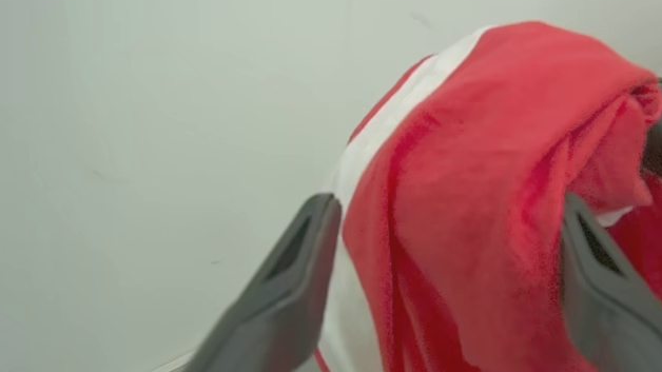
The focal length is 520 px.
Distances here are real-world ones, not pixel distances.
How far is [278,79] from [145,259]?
280mm

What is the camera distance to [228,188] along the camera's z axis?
0.69 m

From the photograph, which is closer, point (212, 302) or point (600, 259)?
point (600, 259)

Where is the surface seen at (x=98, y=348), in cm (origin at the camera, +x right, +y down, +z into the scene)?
(-29.3, 20.8, 72.7)

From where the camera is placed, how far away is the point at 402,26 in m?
0.68

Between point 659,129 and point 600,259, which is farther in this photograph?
point 659,129

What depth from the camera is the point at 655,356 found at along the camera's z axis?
0.209ft

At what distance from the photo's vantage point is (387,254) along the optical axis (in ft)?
0.40

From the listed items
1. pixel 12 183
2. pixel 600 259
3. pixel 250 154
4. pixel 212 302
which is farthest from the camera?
pixel 212 302

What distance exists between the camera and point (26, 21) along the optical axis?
20.79 inches

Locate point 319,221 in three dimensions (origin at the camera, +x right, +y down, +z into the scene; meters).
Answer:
(-0.002, 0.007, 0.104)

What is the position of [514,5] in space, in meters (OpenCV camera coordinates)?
(0.279, -0.277, 0.739)

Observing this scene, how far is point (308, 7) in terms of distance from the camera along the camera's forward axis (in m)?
0.62

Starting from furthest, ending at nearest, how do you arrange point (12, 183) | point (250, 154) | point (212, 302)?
point (212, 302), point (250, 154), point (12, 183)

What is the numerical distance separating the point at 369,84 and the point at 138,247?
1.166 feet

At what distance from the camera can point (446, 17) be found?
704mm

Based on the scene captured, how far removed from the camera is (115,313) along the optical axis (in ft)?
2.34

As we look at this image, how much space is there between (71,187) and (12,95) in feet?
0.37

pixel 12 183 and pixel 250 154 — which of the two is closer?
pixel 12 183

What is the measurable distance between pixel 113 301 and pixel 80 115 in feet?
0.82

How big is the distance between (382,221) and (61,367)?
0.72 meters

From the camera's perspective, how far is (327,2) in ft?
2.06
